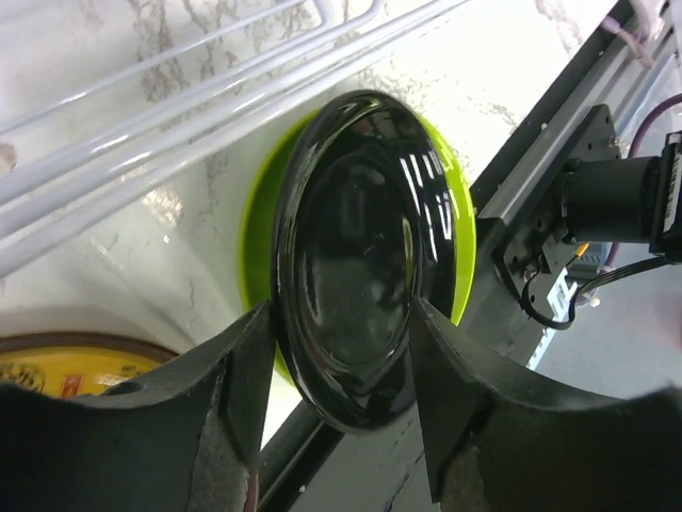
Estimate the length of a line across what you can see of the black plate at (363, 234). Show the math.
Actual size ≈ 13.9 cm
Edge pixels: (363, 91), (363, 430)
Size in pixels = 430 − 91 = 339 px
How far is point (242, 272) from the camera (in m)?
0.181
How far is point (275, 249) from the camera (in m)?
0.134
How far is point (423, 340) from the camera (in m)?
0.118
